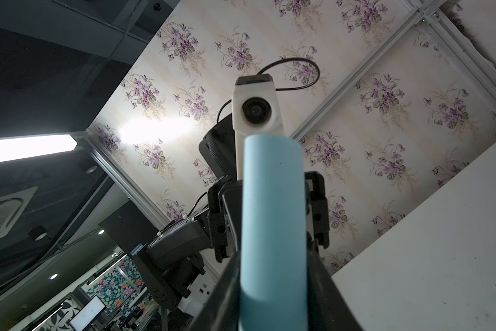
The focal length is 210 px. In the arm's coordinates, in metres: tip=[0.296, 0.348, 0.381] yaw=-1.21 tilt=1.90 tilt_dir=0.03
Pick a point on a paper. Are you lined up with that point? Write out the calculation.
Paper: pixel (272, 217)
Where the gripper would land, going straight down: below the image
Offset right in the image ≈ 0.016 m
Offset up in the image ≈ -0.016 m (measured parallel to the ground, though from here the point appears above the landing spot)
Image right, in the arm's axes = (cos(yaw), sin(yaw)) = (cos(-1.21), sin(-1.21)) = (0.353, -0.936)
Image up, in the arm's axes = (-sin(yaw), cos(yaw)) = (0.936, 0.353)
Move = offset right × image right + offset up × image up = 0.016 × (0.353, -0.936) + (-0.016) × (0.936, 0.353) = (-0.009, -0.021) m
Goal = tip + move = (0.296, 0.348) + (-0.009, -0.021) = (0.287, 0.327) m
Distance to move = √((-0.009)² + (-0.021)²) = 0.023 m
Lined up (within 0.02 m)? 0.023 ≥ 0.02, so no
